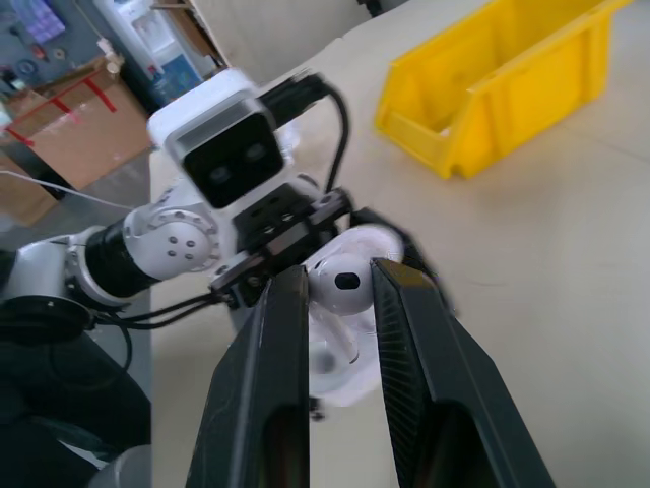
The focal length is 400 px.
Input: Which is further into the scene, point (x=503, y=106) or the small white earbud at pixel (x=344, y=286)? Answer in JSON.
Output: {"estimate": "point (x=503, y=106)"}
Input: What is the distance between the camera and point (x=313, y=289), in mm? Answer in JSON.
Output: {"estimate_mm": 102}
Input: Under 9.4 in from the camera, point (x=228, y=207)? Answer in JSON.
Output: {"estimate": true}
